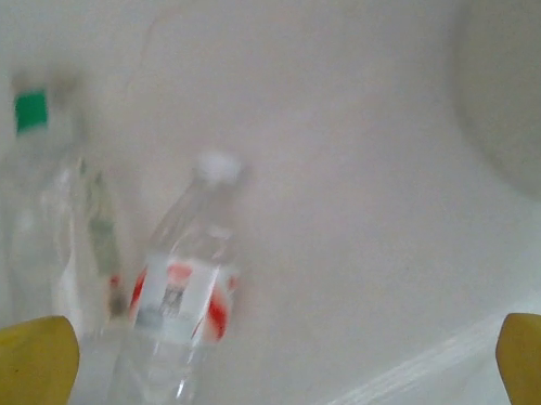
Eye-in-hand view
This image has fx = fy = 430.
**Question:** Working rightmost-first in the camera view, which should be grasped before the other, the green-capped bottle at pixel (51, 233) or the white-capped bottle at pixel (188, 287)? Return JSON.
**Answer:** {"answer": "the white-capped bottle"}

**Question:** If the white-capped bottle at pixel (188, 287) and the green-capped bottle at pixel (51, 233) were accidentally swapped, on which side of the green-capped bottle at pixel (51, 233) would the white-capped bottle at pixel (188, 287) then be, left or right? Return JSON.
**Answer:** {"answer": "left"}

